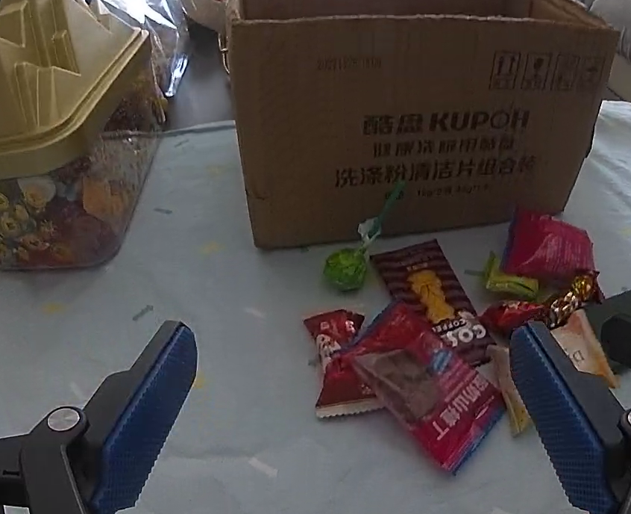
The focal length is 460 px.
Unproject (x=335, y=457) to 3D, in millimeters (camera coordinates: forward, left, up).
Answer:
(202, -8, -95)

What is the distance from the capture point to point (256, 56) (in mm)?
205

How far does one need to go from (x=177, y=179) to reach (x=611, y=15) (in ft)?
4.095

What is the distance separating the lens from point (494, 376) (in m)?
0.224

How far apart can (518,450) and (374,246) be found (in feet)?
0.521

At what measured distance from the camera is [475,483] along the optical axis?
0.611ft

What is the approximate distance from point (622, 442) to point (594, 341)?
6.87 inches

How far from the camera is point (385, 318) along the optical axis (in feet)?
0.763

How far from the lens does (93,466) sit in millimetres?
69

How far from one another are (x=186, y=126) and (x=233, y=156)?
3.53 inches

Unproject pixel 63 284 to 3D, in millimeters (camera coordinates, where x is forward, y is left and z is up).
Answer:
(282, 174, -23)

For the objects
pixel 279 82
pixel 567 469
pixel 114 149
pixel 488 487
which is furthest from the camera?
pixel 114 149

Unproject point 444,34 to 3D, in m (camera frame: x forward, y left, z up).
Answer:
(0.204, -0.064, 0.111)

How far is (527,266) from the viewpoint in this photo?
9.96 inches

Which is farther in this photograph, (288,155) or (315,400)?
(288,155)

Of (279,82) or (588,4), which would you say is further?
(588,4)

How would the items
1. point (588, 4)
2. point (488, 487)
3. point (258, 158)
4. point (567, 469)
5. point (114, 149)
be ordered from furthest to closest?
1. point (588, 4)
2. point (114, 149)
3. point (258, 158)
4. point (488, 487)
5. point (567, 469)

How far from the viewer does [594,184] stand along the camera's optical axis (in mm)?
341

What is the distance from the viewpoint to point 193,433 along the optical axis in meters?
0.212

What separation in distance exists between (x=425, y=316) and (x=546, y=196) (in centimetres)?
13.7

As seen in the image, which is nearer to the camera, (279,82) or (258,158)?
(279,82)

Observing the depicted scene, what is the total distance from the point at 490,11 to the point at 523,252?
0.714ft

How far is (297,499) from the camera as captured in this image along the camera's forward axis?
0.188 meters
